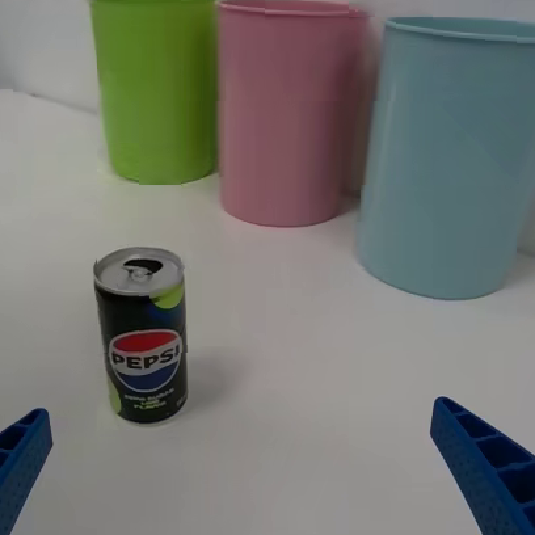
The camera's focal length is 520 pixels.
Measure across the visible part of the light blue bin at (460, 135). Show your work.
True span: about 26.6 cm
Opposite edges: (442, 296), (479, 20)
Apparent span = sqrt((479 - 442)^2 + (296 - 20)^2) = 278 px
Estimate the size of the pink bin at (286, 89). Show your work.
True span: about 26.7 cm
Opposite edges: (284, 226), (293, 1)
Apparent span = sqrt((293 - 284)^2 + (226 - 1)^2) = 225 px
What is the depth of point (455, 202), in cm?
42.5
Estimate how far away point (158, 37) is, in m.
0.58
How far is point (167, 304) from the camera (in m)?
0.29
